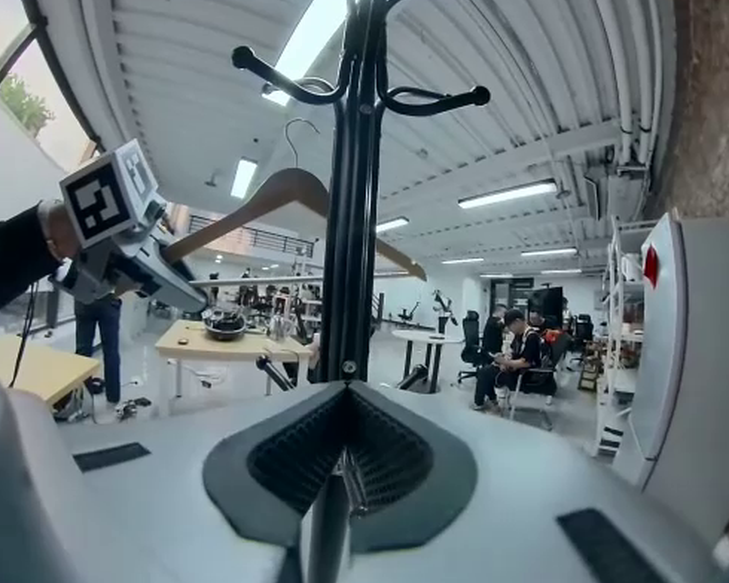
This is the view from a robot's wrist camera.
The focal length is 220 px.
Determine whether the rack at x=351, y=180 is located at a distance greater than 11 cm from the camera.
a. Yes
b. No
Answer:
a. Yes
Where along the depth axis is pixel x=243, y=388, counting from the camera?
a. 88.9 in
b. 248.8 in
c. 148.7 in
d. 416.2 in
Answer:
a. 88.9 in
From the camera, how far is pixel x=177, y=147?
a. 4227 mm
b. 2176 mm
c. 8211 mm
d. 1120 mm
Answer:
b. 2176 mm
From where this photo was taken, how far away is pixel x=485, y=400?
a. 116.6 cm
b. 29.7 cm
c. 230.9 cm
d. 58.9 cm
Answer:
c. 230.9 cm
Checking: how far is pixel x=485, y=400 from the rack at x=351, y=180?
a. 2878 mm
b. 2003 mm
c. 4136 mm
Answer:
a. 2878 mm
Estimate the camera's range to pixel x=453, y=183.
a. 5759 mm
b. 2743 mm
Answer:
b. 2743 mm
